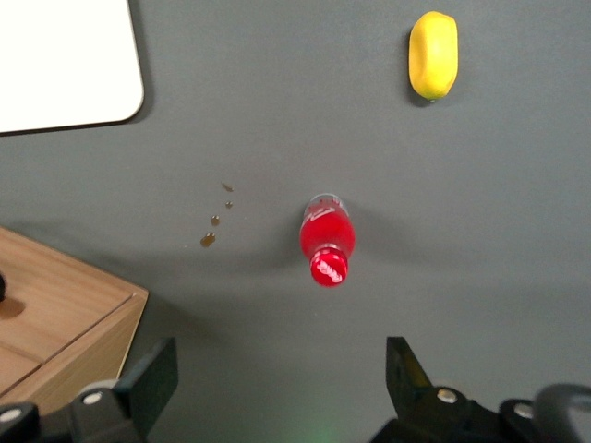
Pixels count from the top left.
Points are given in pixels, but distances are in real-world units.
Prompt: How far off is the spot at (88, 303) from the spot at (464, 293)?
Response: Estimated: 17.7 in.

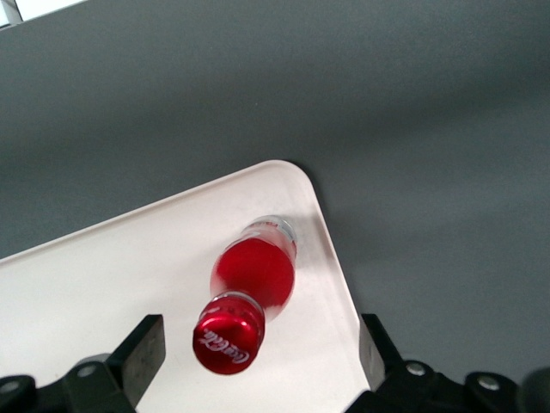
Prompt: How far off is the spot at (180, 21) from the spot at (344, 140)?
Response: Estimated: 7.0 in.

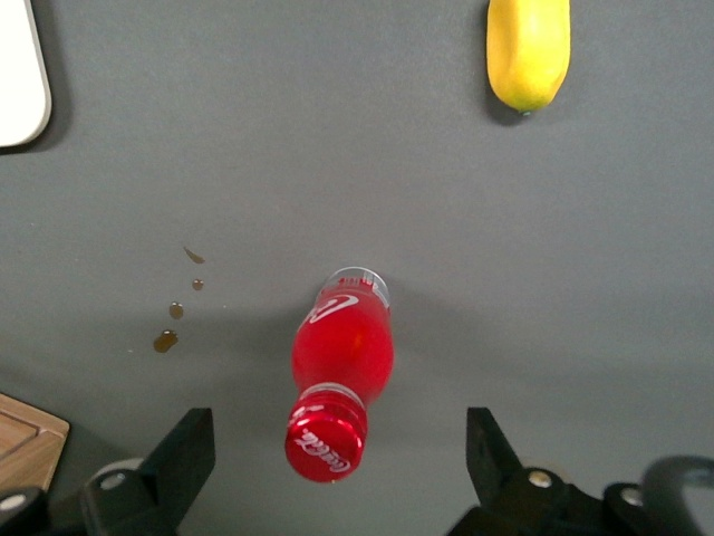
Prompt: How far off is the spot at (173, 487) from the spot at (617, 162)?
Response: Estimated: 12.7 in.

